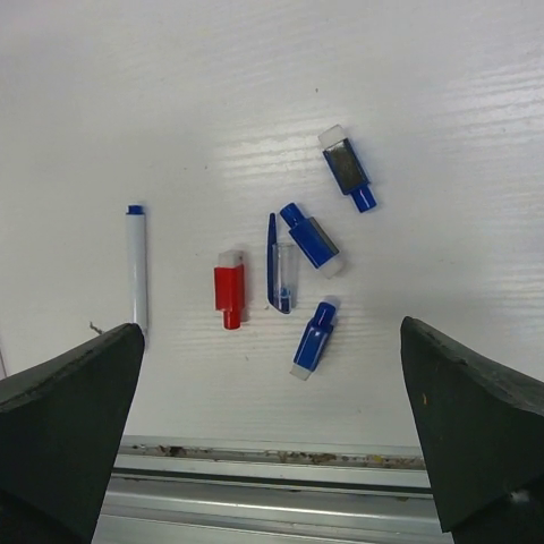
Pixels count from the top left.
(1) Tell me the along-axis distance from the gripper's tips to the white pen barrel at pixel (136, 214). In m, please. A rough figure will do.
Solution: About 0.11 m, forward only.
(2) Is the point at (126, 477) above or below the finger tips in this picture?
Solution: The point at (126, 477) appears below the finger tips in the picture.
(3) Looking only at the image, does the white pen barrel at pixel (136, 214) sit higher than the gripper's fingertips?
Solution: Yes.
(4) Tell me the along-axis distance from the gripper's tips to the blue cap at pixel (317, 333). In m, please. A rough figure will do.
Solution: About 0.04 m, forward only.
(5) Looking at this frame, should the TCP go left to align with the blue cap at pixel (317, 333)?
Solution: no
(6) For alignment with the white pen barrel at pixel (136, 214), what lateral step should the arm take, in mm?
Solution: That's 77 mm to the left.
